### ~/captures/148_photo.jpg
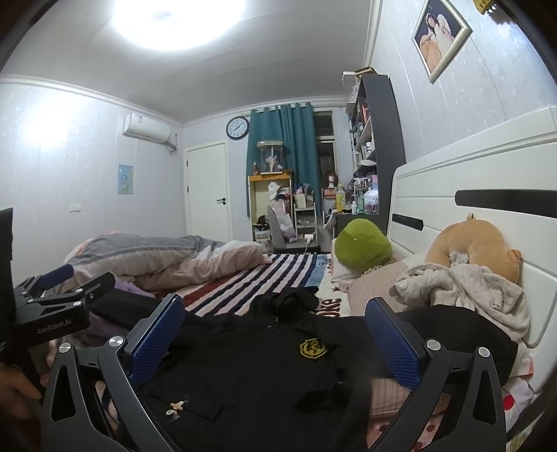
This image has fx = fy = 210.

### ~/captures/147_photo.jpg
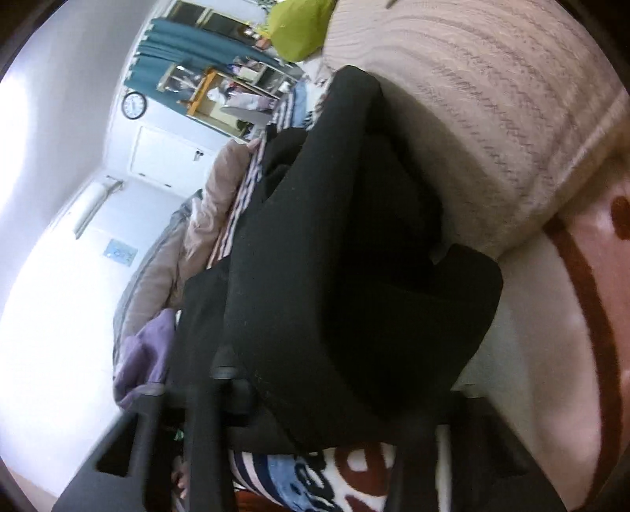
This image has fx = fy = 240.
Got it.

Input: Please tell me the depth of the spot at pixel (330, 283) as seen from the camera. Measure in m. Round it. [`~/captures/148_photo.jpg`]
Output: about 1.0 meters
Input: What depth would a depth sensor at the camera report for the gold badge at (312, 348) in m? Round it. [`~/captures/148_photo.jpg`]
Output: about 0.5 meters
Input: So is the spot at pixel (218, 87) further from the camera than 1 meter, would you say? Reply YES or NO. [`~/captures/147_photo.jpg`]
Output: YES
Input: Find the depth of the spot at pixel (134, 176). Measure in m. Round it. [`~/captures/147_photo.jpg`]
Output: about 3.0 meters
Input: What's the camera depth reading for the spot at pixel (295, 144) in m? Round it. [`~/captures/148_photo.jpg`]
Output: about 3.1 meters
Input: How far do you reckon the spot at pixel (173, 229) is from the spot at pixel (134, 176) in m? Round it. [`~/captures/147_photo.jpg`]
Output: about 3.4 meters
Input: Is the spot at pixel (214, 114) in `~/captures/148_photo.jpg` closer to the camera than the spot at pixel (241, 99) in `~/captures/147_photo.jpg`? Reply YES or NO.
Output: NO
